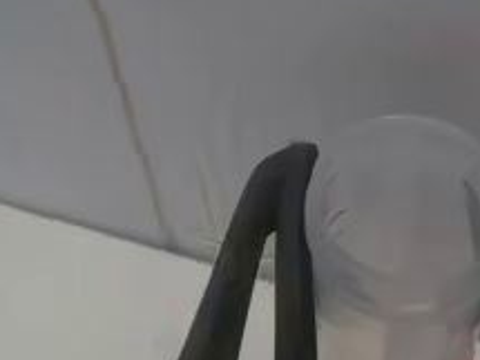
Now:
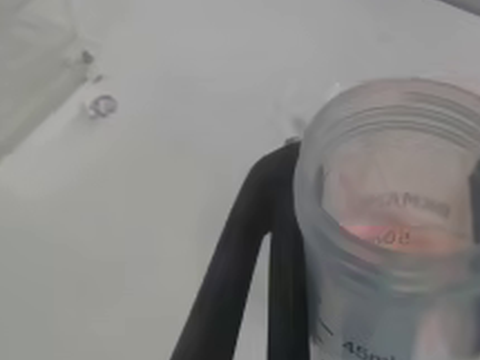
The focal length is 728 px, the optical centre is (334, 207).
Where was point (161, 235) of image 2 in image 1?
out of view
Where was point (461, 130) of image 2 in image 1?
moved
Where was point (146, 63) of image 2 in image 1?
out of view
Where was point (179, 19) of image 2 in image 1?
out of view
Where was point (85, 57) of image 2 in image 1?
out of view
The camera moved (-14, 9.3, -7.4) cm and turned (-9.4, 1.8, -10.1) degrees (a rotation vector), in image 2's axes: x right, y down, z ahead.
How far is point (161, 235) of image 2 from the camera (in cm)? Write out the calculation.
In image 1: out of view, so can't triangulate
Depth by eye ≈ 35.5 cm
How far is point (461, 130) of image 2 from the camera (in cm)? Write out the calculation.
In image 1: it moved, so can't triangulate
Depth by eye ≈ 11.5 cm
